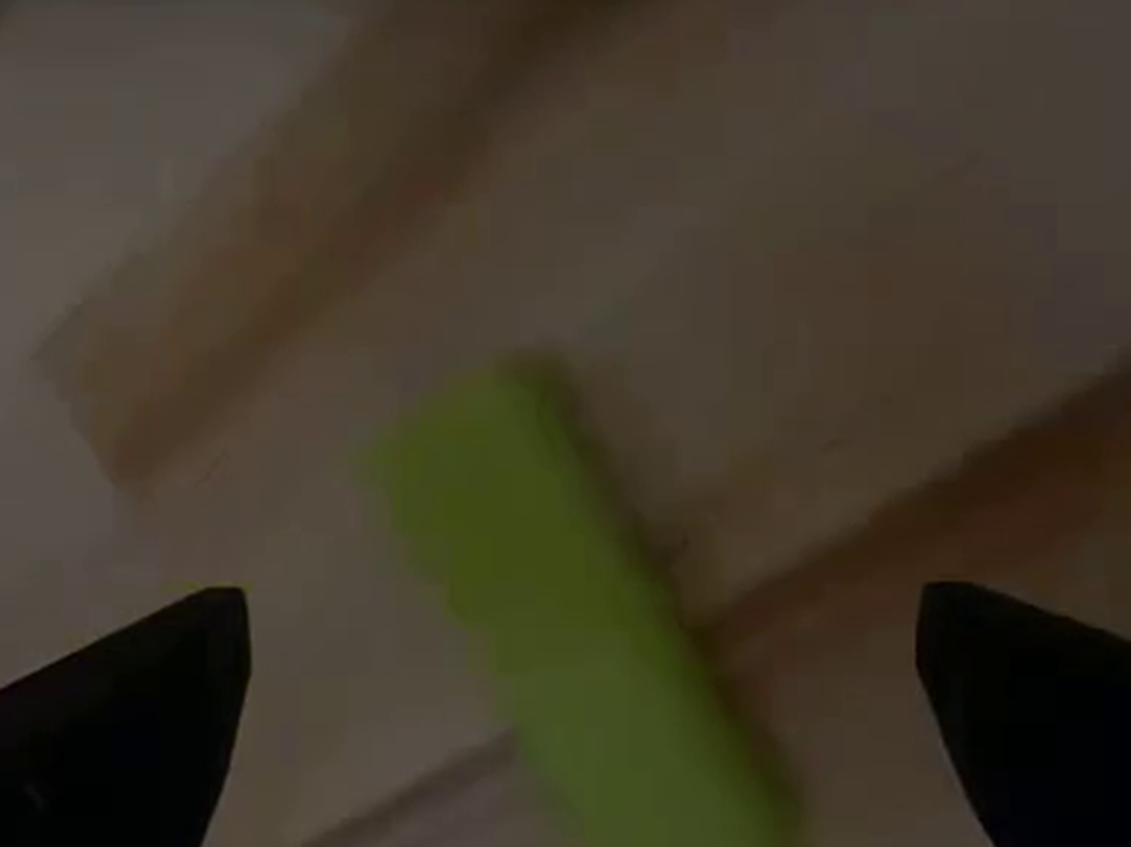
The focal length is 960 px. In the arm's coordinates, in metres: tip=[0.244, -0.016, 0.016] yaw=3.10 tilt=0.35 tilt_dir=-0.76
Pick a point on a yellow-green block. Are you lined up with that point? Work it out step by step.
Yellow-green block: at (577, 656)
Where the gripper would land: (606, 591)
Gap right in the picture ≈ -0.004 m
Gap up in the picture ≈ -0.009 m
Picture right, in the arm's axes = (cos(yaw), sin(yaw)) = (cos(3.10), sin(3.10)) = (-0.999, 0.042)
Picture up, in the arm's axes = (-sin(yaw), cos(yaw)) = (-0.042, -0.999)
Move = gap right × picture right + gap up × picture up = -0.004 × (-0.999, 0.042) + (-0.009) × (-0.042, -0.999) = (0.004, 0.009) m
Goal = tip + move = (0.244, -0.016) + (0.004, 0.009) = (0.248, -0.007) m
Length of the move = √(0.004² + 0.009²) = 0.010 m
Lined up (within 0.02 m)? 0.010 < 0.02, so yes
